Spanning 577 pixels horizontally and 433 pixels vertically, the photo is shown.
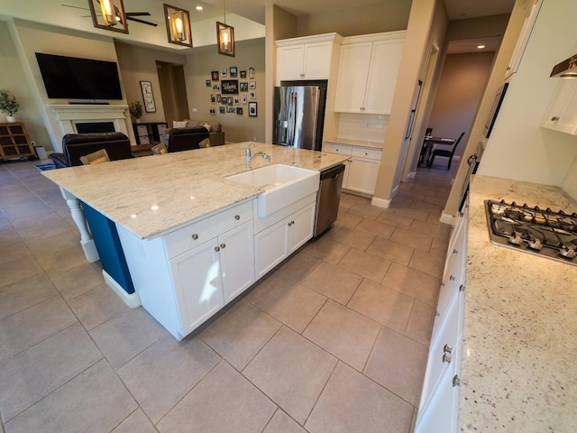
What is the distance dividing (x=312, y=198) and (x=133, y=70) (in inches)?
304

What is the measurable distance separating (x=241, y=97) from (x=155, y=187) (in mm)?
6665

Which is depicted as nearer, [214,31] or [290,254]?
[290,254]

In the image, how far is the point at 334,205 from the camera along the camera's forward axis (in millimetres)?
2850

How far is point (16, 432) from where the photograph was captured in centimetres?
115

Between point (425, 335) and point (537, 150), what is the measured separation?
1733 mm

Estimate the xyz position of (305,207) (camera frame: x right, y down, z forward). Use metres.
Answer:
(0.16, -0.08, 2.36)

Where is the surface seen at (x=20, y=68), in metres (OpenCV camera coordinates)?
(-5.98, -3.31, 5.39)

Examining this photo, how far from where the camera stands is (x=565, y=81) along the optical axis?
1.63 meters

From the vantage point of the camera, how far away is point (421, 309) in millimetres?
1921

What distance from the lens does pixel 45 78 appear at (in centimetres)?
529

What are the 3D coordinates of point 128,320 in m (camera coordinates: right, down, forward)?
(-1.15, 0.75, 1.75)

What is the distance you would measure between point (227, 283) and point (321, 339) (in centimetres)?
76

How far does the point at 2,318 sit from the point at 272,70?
4437mm

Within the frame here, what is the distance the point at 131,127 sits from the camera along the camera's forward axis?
6.82m

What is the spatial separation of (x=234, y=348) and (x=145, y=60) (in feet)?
28.8

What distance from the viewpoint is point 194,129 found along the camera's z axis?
445 cm

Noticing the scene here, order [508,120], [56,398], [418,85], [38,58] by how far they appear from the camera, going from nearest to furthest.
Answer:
1. [56,398]
2. [508,120]
3. [418,85]
4. [38,58]

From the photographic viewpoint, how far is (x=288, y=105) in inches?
159

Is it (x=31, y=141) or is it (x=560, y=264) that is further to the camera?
(x=31, y=141)

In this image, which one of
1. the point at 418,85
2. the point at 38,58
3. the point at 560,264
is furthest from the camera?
the point at 38,58

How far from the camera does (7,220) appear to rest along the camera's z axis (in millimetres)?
3039

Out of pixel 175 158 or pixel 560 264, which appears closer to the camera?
pixel 560 264
